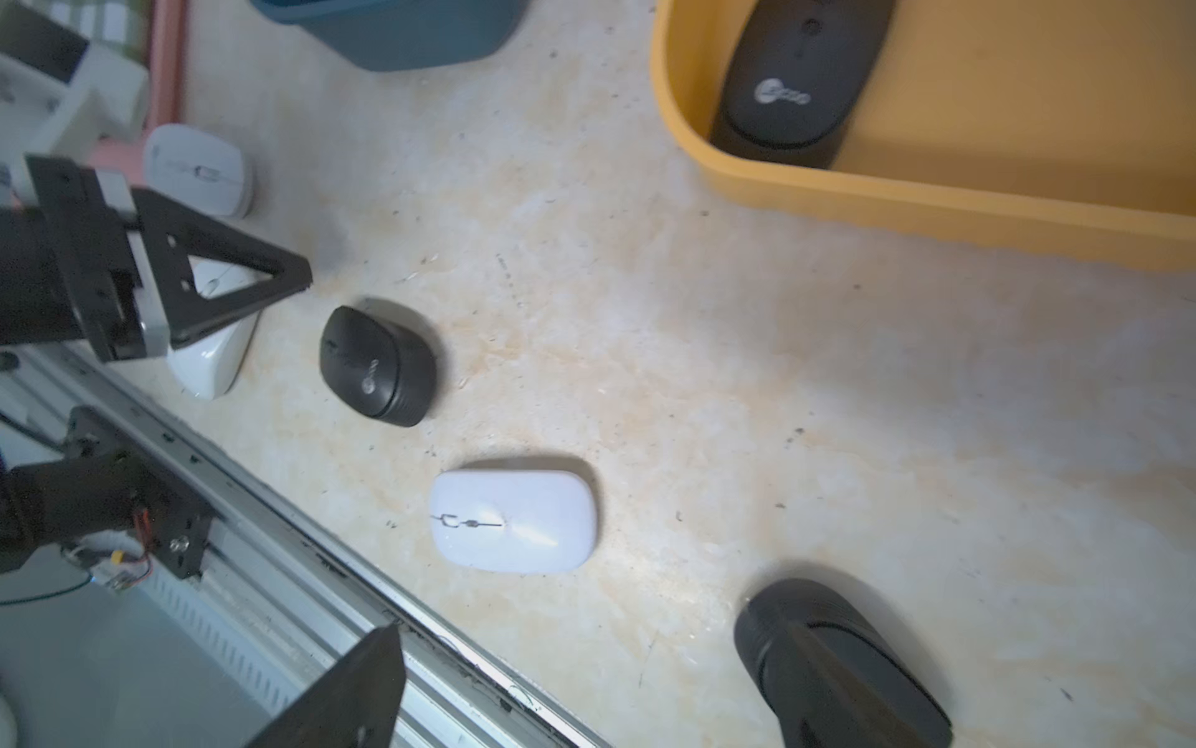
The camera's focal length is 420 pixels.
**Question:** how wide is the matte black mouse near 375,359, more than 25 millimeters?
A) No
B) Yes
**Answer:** B

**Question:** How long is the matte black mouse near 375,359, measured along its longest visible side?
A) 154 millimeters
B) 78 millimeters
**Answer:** B

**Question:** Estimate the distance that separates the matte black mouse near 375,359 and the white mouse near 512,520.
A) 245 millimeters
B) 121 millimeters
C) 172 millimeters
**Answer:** B

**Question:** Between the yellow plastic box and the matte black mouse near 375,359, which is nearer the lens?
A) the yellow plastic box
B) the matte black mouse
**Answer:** A

